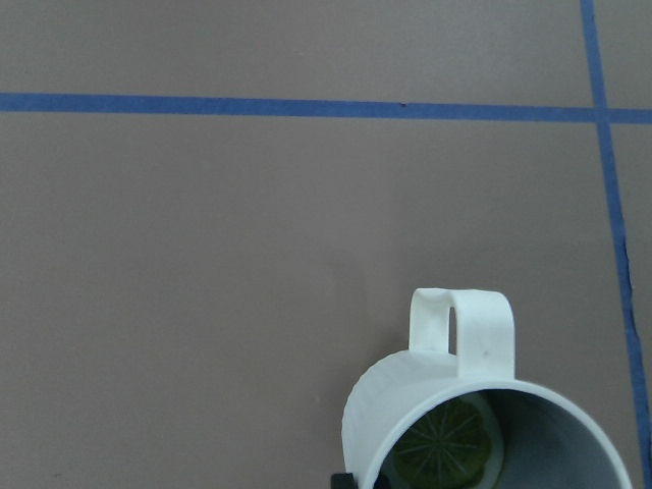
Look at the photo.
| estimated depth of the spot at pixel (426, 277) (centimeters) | 26.8 |
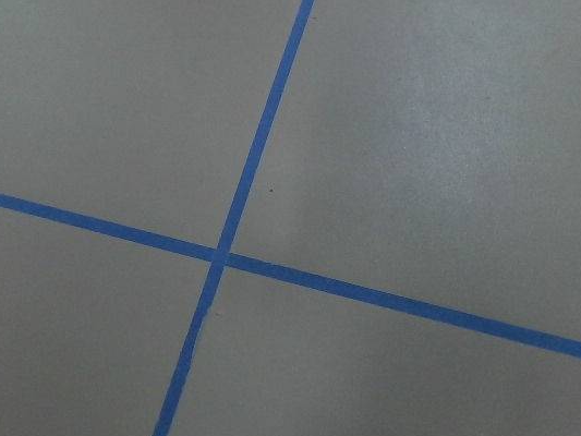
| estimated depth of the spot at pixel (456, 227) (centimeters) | 34.7 |
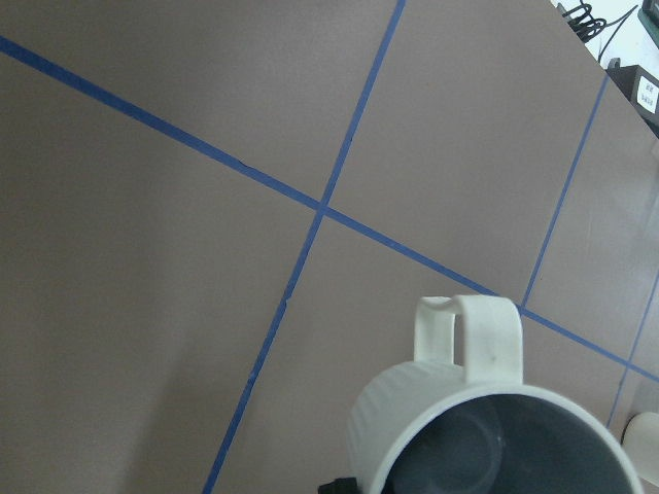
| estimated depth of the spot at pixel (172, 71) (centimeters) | 40.1 |
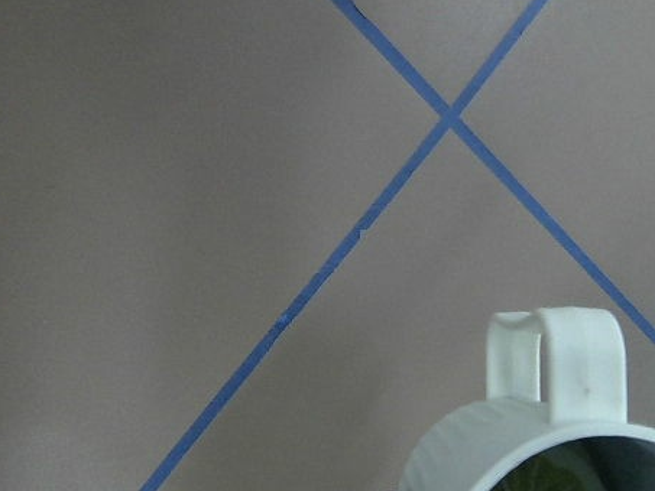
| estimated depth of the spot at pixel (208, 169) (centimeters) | 43.4 |
